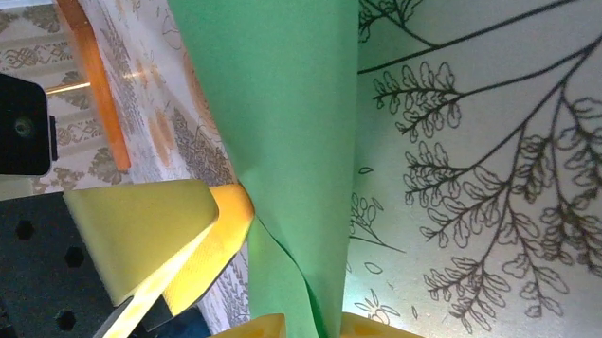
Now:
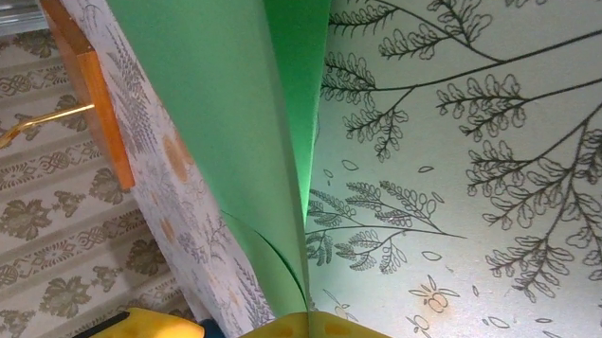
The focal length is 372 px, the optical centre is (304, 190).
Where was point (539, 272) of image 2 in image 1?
[476, 300]
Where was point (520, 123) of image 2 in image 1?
[456, 123]
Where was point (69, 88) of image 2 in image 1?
[74, 65]
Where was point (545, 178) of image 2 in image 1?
[481, 191]
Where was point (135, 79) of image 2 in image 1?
[123, 57]
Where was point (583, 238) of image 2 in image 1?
[520, 266]
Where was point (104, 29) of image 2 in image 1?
[96, 4]
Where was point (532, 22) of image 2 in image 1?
out of view
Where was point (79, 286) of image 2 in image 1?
hidden
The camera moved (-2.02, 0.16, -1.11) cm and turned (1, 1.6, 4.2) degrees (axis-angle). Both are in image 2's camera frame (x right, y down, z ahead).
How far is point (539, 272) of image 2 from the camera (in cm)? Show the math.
Match in image 1: (476, 300)
Lens distortion: small
Corrected for the turn = (476, 300) rotated by (-1, -1.6, -4.2) degrees = (472, 293)
Shift in x = 472 − 539 = -67 px
Pixels from centre = 472 − 304 = 168 px
Depth = (focal length × move right − pixels from centre × move ahead) / shift = (372 × (-2.02) − 168 × (-1.11)) / (-67) = (-751.44 − (-186.48)) / (-67) = -564.96 / (-67) = 8.4 cm
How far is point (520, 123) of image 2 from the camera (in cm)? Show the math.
Match in image 1: (456, 123)
Lens distortion: small
Corrected for the turn = (456, 123) rotated by (-1, -1.6, -4.2) degrees = (439, 120)
Shift in x = 439 − 520 = -81 px
Pixels from centre = 439 − 304 = 135 px
Depth = (focal length × move right − pixels from centre × move ahead) / shift = (372 × (-2.02) − 135 × (-1.11)) / (-81) = (-751.44 − (-149.85)) / (-81) = -601.59 / (-81) = 7.4 cm
